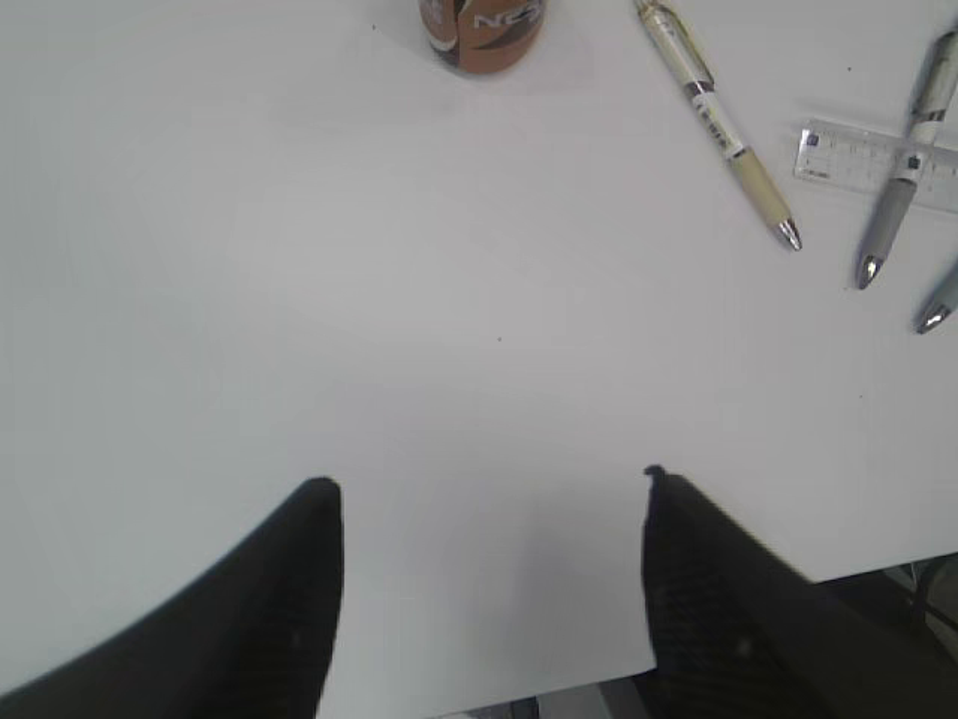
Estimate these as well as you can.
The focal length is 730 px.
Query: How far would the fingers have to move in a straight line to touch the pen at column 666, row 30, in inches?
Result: 12.0 in
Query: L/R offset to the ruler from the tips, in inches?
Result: right 6.7 in
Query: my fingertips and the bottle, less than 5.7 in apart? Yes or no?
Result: no
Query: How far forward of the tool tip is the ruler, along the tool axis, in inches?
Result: 10.6 in
